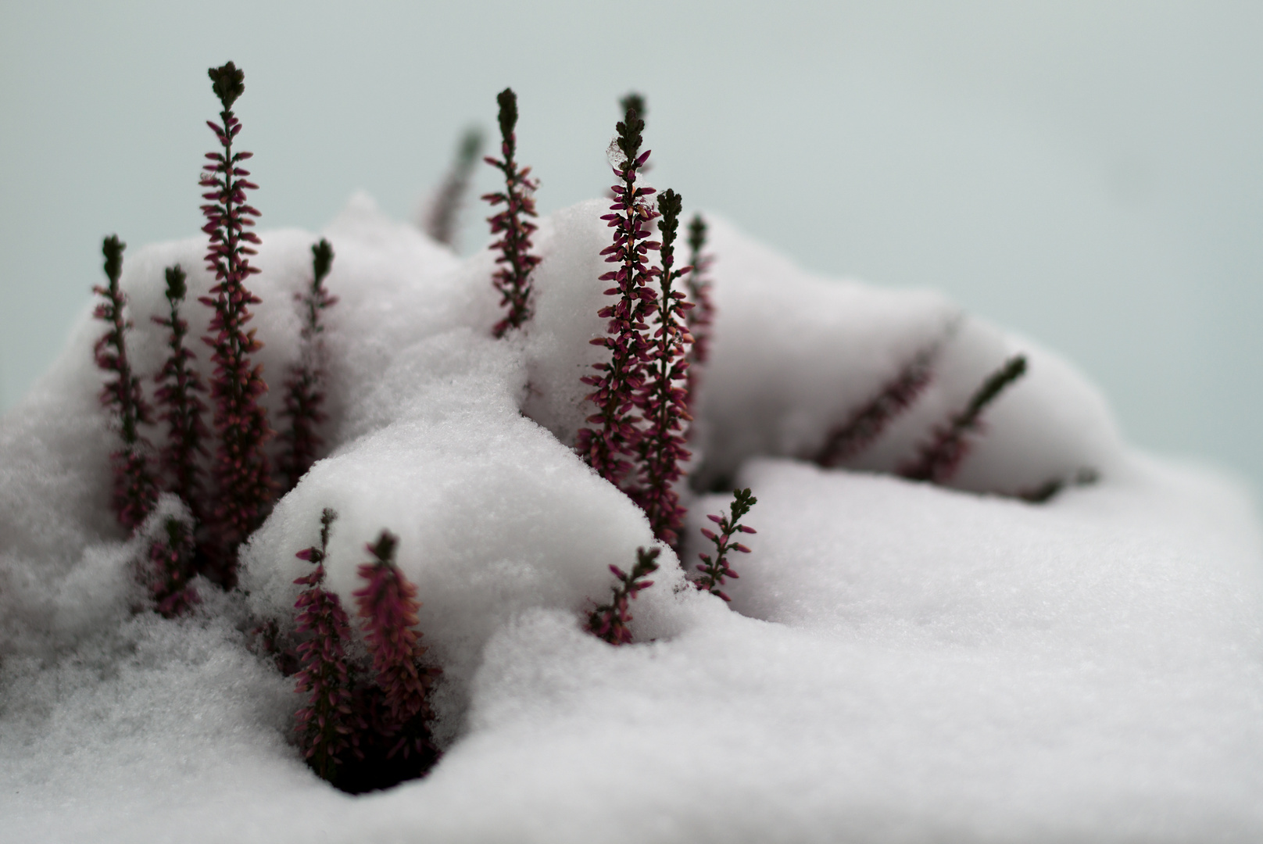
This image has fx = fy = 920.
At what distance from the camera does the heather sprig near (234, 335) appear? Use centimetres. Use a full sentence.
In camera coordinates, the heather sprig near (234, 335) has a depth of 19.2 cm.
